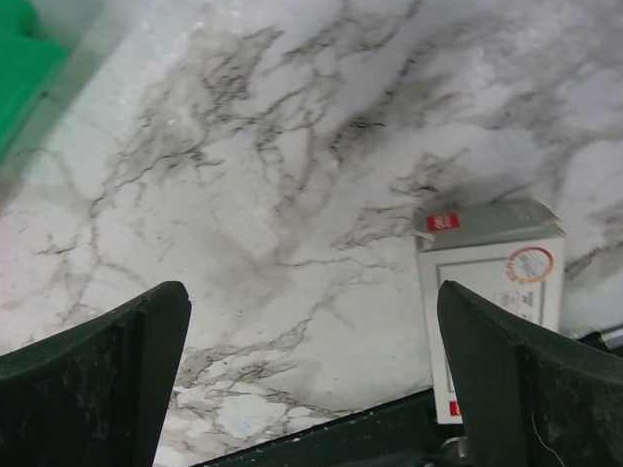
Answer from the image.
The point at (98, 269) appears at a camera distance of 245 millimeters.
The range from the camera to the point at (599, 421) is 59 millimeters.
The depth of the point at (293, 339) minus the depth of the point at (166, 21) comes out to 83 millimeters.
